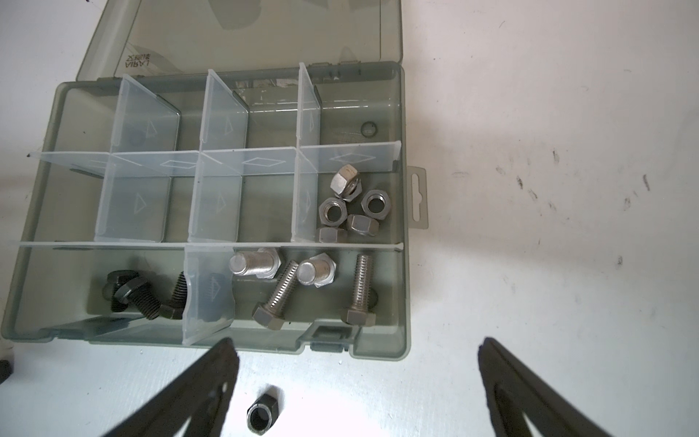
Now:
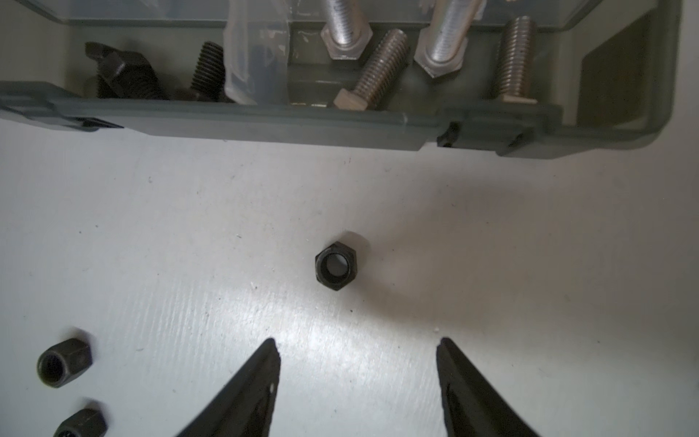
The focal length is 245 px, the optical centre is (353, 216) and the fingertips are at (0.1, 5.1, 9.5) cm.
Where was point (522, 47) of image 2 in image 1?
[362, 275]
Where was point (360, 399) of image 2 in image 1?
out of view
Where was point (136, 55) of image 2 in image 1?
[138, 279]
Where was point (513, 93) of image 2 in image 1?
[355, 306]
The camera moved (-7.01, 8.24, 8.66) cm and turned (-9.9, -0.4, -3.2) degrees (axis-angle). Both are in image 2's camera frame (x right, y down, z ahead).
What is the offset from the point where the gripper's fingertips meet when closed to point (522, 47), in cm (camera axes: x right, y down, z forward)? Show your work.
Same point in image 1: (362, 275)
Lens distortion: small, but non-square pixels can throw off triangulation
Depth ≈ 11.5 cm
Right of the camera ≈ 7.9 cm
Down from the camera ≈ -7.4 cm
Offset = (right, down, depth) − fingertips = (7.9, -7.4, 11.5) − (0.1, 5.1, 9.5) = (7.8, -12.5, 2.0) cm
Would the fingertips close on that exact spot? no
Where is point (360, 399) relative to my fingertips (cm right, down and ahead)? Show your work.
Same point in image 1: out of view, so can't triangulate
Depth ≈ 13.5 cm
Right of the camera ≈ 0.4 cm
Down from the camera ≈ 9.4 cm
Offset = (right, down, depth) − fingertips = (0.4, 9.4, 13.5) − (0.1, 5.1, 9.5) = (0.3, 4.3, 4.0) cm
Would the fingertips close on that exact spot? no
